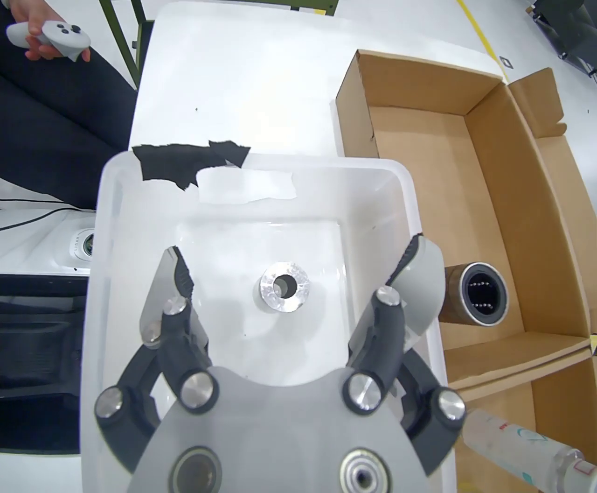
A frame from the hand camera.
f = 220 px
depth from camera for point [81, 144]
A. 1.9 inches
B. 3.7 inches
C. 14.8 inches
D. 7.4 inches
C. 14.8 inches
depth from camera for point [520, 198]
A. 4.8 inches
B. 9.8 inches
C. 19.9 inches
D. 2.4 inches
B. 9.8 inches
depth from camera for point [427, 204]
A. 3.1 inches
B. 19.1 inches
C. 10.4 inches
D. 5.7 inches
C. 10.4 inches
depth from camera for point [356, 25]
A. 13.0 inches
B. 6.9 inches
A. 13.0 inches
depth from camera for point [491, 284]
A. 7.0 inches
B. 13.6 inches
A. 7.0 inches
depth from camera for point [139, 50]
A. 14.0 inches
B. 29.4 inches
B. 29.4 inches
